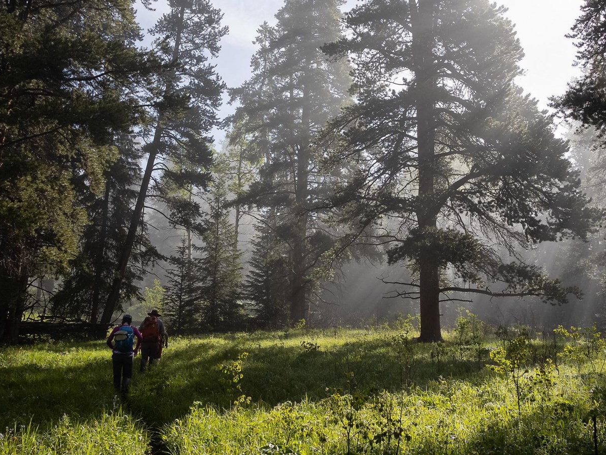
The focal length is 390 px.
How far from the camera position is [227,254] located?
2472cm

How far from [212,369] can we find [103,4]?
461 inches

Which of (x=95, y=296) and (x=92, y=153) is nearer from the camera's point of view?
(x=92, y=153)

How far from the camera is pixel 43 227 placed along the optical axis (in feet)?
37.7

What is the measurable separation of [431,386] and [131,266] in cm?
1782

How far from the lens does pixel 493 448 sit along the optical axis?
4.50 m

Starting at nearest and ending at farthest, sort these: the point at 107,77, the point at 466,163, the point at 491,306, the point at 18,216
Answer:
the point at 18,216
the point at 107,77
the point at 466,163
the point at 491,306

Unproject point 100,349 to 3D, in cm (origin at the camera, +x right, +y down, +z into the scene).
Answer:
(-711, 428, 1386)

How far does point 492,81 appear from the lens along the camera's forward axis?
13385mm

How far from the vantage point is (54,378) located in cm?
883

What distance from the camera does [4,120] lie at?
9365 millimetres

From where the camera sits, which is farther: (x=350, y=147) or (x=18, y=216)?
(x=350, y=147)

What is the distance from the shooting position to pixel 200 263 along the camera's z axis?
2481 centimetres

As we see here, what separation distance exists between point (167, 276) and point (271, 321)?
7056 millimetres

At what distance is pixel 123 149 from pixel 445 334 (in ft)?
60.7

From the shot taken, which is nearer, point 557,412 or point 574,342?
point 557,412

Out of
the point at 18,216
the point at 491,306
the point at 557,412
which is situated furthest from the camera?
the point at 491,306

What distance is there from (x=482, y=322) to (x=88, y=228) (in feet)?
66.6

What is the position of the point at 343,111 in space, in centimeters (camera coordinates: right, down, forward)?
(154, -437, 1469)

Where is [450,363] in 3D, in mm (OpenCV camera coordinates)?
(3840, 3526, 10120)

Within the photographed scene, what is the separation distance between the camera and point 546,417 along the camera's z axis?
519cm

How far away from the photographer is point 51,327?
1712cm

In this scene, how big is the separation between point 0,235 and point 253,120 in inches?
627
